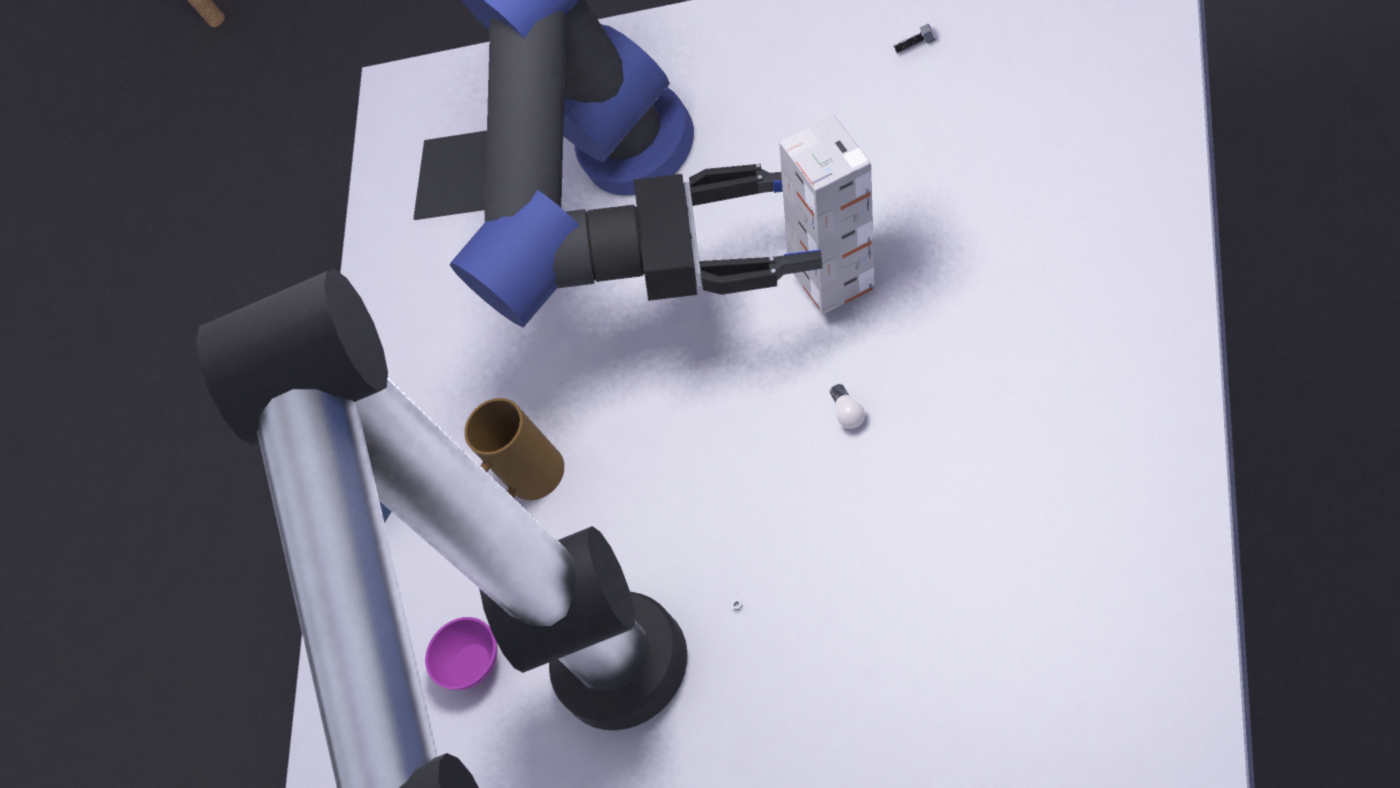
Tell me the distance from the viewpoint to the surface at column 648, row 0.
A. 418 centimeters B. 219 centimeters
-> A. 418 centimeters
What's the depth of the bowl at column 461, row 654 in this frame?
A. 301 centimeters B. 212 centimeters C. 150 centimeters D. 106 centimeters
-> A. 301 centimeters
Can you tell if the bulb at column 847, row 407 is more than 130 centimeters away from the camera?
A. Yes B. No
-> A. Yes
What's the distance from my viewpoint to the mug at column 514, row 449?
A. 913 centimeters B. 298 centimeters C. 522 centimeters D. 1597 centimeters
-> B. 298 centimeters
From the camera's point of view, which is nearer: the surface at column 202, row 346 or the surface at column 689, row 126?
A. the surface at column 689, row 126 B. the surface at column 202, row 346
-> B. the surface at column 202, row 346
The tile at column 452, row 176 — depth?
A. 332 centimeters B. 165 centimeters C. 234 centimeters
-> A. 332 centimeters
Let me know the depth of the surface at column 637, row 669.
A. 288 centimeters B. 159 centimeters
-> A. 288 centimeters
